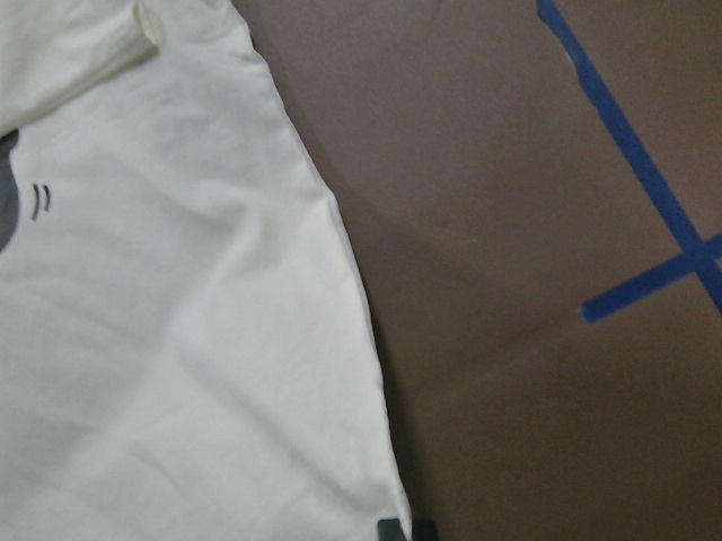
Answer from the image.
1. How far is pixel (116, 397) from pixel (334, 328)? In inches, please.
about 5.2 inches
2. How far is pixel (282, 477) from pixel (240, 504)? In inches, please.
about 1.1 inches
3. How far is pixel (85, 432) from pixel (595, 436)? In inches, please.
about 10.5 inches
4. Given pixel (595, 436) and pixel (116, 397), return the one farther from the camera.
pixel (116, 397)
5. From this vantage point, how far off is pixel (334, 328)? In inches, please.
about 10.0 inches
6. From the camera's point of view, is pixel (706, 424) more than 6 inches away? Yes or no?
yes
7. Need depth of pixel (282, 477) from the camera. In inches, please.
about 9.7 inches
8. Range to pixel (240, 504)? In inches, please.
about 10.1 inches
